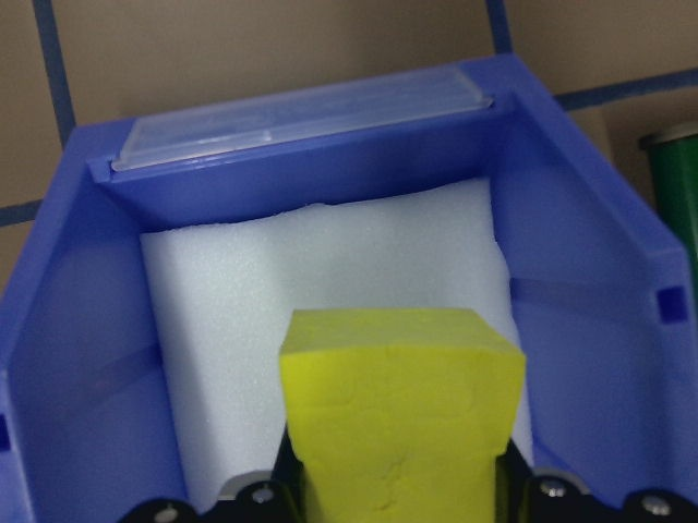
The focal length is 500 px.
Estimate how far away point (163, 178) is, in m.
0.21
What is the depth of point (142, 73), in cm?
25.9
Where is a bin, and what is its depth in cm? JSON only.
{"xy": [602, 300], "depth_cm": 16.9}
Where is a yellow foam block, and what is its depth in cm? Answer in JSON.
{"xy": [400, 397], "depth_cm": 12.8}
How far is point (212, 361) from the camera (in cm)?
24.0
